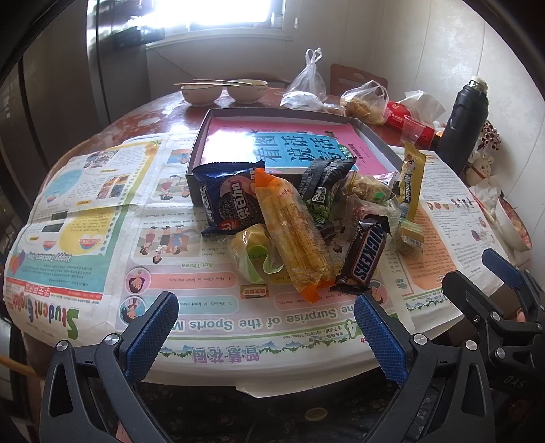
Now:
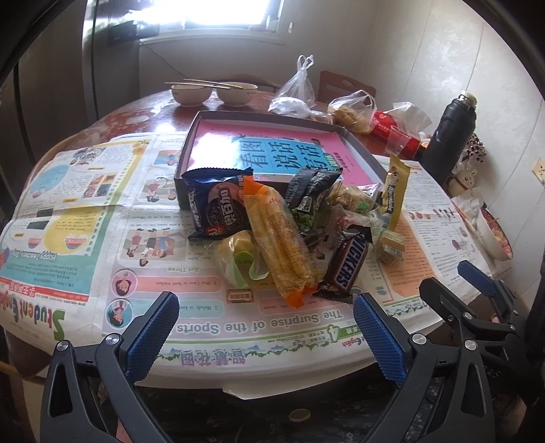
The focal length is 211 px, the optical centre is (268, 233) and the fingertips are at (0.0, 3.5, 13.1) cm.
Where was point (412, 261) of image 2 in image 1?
[432, 253]
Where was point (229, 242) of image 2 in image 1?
[242, 236]
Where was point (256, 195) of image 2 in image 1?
[268, 187]
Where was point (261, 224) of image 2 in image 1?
[274, 216]
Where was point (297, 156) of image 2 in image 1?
[311, 149]
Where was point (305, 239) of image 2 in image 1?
[321, 231]
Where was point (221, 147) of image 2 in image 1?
[235, 143]
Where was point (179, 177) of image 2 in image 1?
[190, 173]
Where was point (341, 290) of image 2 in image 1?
[359, 283]
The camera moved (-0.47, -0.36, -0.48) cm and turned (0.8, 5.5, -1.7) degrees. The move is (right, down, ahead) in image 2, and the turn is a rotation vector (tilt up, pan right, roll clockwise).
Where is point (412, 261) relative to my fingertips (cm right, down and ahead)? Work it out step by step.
Same point in image 1: (432, 253)
Lens distortion: too large to triangulate
Depth ≈ 23.3 cm
Right of the camera ≈ 19.4 cm
Down from the camera ≈ 3.8 cm
Offset = (right, down, depth) − fingertips = (19.4, 3.8, 23.3) − (0.0, 3.5, 13.1) = (19.4, 0.3, 10.2) cm
Between the fingers? no
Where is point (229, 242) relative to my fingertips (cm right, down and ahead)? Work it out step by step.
Same point in image 1: (242, 236)
Lens distortion: small
Corrected for the turn = (242, 236) rotated by (-0.8, -5.5, 1.7) degrees = (221, 238)
Parallax in x = 221 − 229 = -8 px, too small to triangulate
Depth ≈ 16.7 cm
Right of the camera = (x − centre x) × depth / focal length = (229 − 268) × 16.7 / 211 = -3.1 cm
Down from the camera = (y − centre y) × depth / focal length = (242 − 233) × 16.7 / 211 = 0.7 cm
Offset = (right, down, depth) − fingertips = (-3.1, 0.7, 16.7) − (0.0, 3.5, 13.1) = (-3.1, -2.8, 3.6) cm
Between the fingers? no
